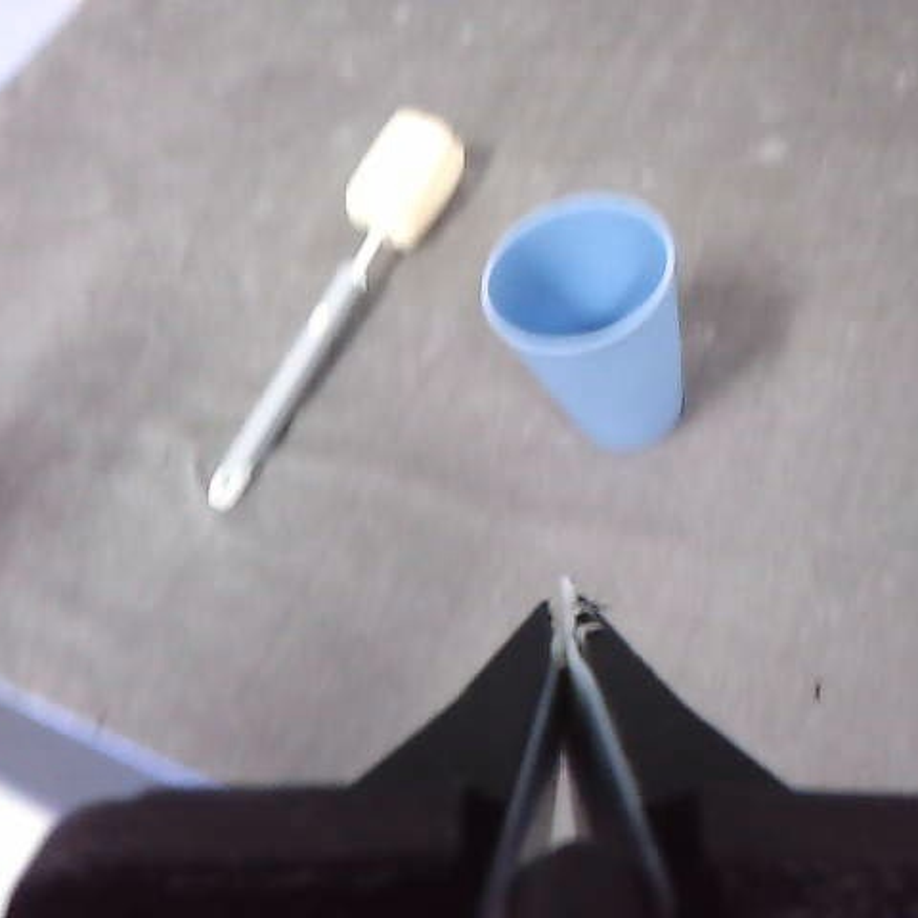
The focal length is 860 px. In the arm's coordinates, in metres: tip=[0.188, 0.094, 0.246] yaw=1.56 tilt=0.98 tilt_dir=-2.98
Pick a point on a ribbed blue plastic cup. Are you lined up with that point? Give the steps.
Ribbed blue plastic cup: pixel (578, 282)
Where the gripper would land if it went straight down: (710, 865)
Error right in the image ~ -0.036 m
Error up in the image ~ 0.243 m
Image right, in the arm's axes = (cos(yaw), sin(yaw)) = (cos(1.56), sin(1.56)) = (0.011, 1.000)
Image up, in the arm's axes = (-sin(yaw), cos(yaw)) = (-1.000, 0.011)
Move = error right * image right + error up * image up = -0.036 * (0.011, 1.000) + 0.243 * (-1.000, 0.011) = (-0.243, -0.033) m
Target = tip + move = (0.188, 0.094) + (-0.243, -0.033) = (-0.055, 0.061) m
Distance to move = sqrt((-0.243)**2 + (-0.033)**2) = 0.245 m
Lined up (within 0.02 m)? 0.245 >= 0.02, so no
